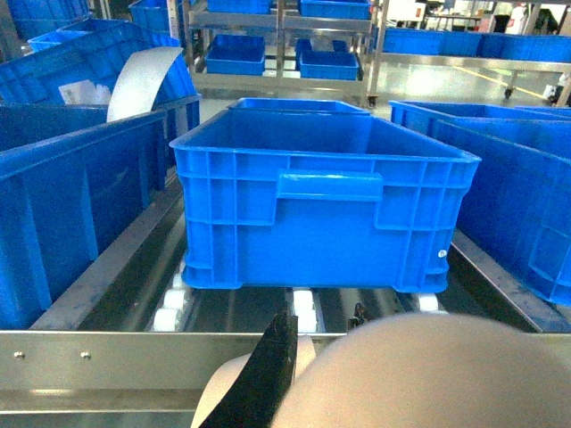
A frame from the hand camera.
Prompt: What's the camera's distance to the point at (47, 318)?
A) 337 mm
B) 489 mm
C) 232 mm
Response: A

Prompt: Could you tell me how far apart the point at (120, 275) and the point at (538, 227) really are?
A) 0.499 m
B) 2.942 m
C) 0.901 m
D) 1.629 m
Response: A

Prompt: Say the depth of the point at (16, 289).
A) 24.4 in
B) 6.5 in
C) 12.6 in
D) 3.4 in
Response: C

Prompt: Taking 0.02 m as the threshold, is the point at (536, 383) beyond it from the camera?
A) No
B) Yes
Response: B

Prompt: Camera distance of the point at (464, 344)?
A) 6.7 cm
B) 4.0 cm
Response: A

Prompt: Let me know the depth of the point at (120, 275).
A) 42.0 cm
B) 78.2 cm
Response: A

